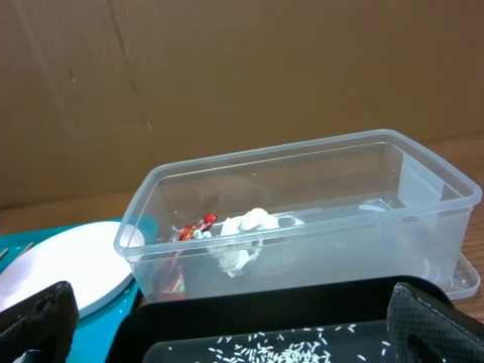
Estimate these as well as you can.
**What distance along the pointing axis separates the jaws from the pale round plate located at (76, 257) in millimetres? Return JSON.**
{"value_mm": 292}

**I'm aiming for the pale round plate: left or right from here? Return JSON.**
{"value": "left"}

